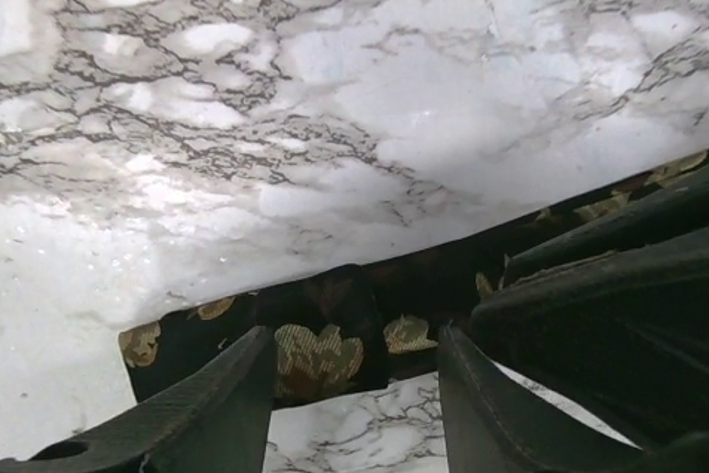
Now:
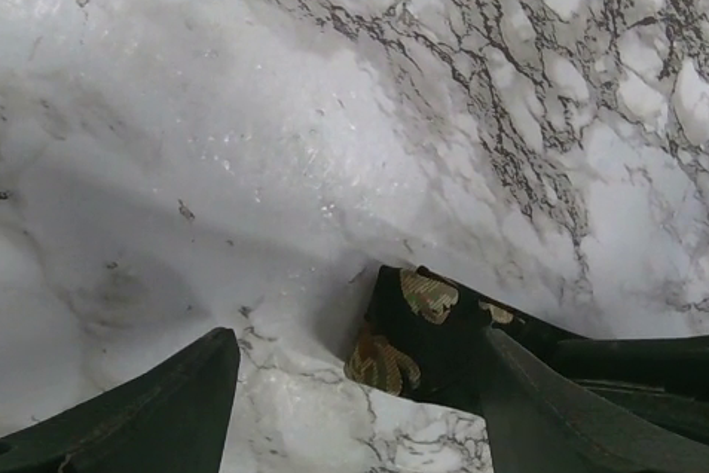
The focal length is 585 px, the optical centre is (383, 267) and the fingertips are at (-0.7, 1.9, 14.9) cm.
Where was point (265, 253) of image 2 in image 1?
[56, 383]
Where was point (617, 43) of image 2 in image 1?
out of view
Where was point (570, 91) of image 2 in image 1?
[225, 46]
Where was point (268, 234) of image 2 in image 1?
[46, 368]
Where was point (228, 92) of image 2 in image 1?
out of view
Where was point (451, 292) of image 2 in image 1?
[150, 328]
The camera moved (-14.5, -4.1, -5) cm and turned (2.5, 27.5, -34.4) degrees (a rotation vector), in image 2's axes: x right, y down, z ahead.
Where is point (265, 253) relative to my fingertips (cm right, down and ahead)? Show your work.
Same point in image 1: (56, 383)
Lens distortion: small
Corrected for the turn = (56, 383) rotated by (-2.5, -27.5, 34.4) degrees = (-519, 38)
Shift in x = -519 - 265 = -784 px
Pixels from centre = -519 - 383 = -902 px
Depth = (focal length * move right - pixels from centre * move ahead) / shift = (585 * (-14.5) - (-902) * (-5)) / (-784) = (-8482.5 - 4510) / (-784) = -12992.5 / (-784) = 16.6 cm
Right of the camera = (x - centre x) * depth / focal length = (265 - 383) * 16.6 / 585 = -3.3 cm
Down from the camera = (y - centre y) * depth / focal length = (253 - 267) * 16.6 / 585 = -0.4 cm
From the fingertips = (right, down, depth) - fingertips = (-3.3, -0.4, 16.6) - (-0.7, 1.9, 14.9) = (-2.6, -2.3, 1.7) cm
Would closing now pinch that exact spot? no
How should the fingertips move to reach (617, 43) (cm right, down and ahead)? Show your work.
Same point in image 1: out of view, so can't triangulate
Estimated depth: about 20.7 cm
Right of the camera = (x - centre x) * depth / focal length = (617 - 383) * 20.7 / 585 = 8.3 cm
Down from the camera = (y - centre y) * depth / focal length = (43 - 267) * 20.7 / 585 = -7.9 cm
From the fingertips = (right, down, depth) - fingertips = (8.3, -7.9, 20.7) - (-0.7, 1.9, 14.9) = (9.0, -9.8, 5.8) cm
Would closing now pinch that exact spot? no
